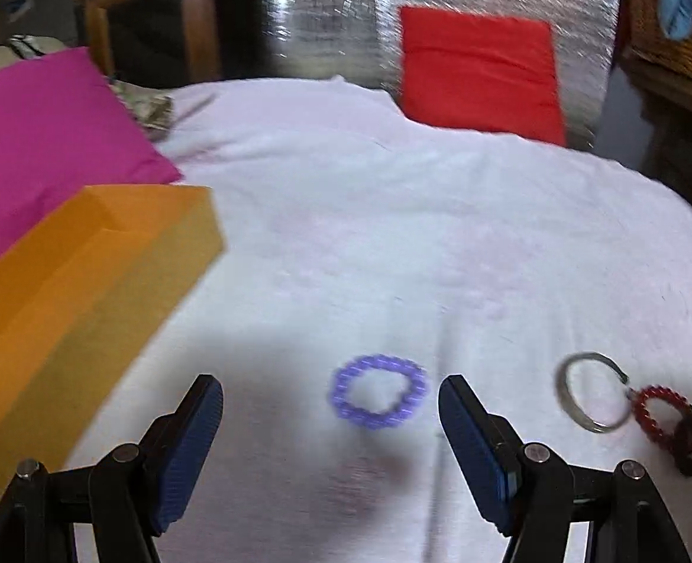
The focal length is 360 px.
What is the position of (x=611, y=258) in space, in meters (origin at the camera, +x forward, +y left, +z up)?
(0.309, -0.280, 0.025)

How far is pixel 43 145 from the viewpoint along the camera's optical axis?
0.331 metres

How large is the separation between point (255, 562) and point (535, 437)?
6.64 inches

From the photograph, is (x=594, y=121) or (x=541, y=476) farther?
(x=594, y=121)

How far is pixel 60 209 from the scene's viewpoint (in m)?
0.298

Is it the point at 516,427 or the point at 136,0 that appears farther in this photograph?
the point at 136,0

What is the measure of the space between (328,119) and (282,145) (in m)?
0.093

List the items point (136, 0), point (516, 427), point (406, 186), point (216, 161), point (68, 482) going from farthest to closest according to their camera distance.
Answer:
1. point (136, 0)
2. point (216, 161)
3. point (406, 186)
4. point (516, 427)
5. point (68, 482)

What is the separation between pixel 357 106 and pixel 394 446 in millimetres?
553

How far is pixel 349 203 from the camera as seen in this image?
1.254 ft

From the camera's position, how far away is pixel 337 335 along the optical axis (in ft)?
0.809

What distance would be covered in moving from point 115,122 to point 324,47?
678 millimetres

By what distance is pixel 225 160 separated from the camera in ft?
1.754

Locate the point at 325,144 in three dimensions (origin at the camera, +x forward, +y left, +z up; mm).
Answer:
(536, 30, 212)

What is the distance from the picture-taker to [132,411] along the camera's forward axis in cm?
19.5

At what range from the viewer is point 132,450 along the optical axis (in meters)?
0.068

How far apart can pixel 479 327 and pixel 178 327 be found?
0.221m

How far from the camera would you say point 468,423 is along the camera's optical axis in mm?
90

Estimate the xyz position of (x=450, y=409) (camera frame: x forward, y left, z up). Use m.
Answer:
(0.105, -0.033, -0.039)

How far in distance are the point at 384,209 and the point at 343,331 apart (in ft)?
0.547

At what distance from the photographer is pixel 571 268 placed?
295mm

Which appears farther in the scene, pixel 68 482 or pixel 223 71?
pixel 223 71

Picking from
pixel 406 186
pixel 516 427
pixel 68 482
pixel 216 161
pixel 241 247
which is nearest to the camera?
pixel 68 482
